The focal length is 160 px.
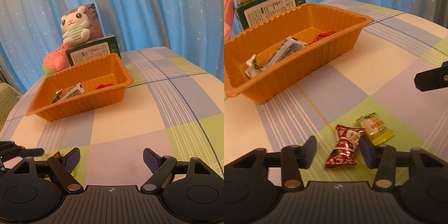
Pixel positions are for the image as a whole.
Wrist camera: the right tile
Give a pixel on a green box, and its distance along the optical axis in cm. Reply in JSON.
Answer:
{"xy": [273, 11], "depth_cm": 34.3}

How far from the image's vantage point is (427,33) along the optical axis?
32.0 centimetres

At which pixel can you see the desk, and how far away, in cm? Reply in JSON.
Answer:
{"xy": [395, 69], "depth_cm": 24.3}

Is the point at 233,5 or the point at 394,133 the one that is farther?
the point at 233,5

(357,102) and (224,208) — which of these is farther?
(357,102)

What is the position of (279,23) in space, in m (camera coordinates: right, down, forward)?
(-0.135, -0.207, 0.311)

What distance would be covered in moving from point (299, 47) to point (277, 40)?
13.0cm

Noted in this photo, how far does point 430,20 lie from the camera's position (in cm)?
84.6

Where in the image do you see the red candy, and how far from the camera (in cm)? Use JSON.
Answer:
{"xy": [345, 148], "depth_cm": 15.5}

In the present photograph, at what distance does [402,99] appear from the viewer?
20.3 cm

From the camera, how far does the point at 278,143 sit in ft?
0.597

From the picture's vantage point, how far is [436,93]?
20.2 cm

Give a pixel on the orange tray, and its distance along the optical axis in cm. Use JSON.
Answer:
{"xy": [309, 67], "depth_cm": 23.9}

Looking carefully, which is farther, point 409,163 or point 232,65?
point 232,65

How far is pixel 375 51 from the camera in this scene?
280mm

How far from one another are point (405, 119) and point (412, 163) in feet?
0.381

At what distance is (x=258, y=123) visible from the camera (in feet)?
0.669

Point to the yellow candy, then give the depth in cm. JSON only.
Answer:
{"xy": [373, 129], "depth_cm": 16.9}

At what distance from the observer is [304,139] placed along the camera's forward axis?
0.601 feet

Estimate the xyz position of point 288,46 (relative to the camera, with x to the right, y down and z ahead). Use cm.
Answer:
(-8.3, -11.3, 24.6)

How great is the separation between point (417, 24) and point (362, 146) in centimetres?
42.6

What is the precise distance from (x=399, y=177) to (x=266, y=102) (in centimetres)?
20.9
